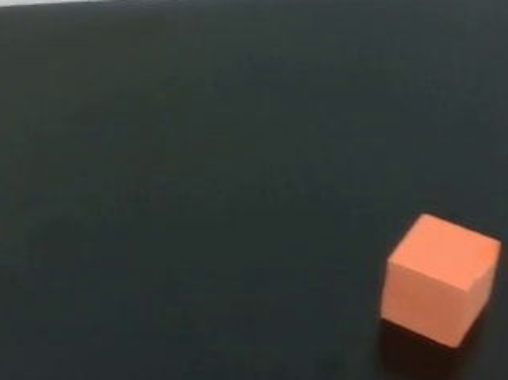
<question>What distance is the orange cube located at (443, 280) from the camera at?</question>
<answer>Close to 0.417 m.</answer>
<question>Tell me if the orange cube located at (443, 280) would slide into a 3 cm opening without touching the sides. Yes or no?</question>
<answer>no</answer>
